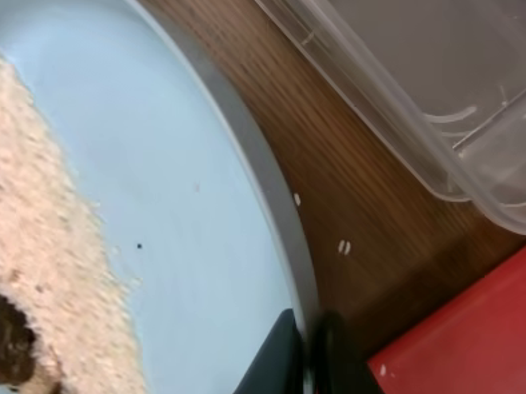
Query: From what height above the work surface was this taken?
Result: Approximately 23.3 cm.
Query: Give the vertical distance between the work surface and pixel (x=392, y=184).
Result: Approximately 0.0 cm.
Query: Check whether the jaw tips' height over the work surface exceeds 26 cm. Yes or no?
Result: No.
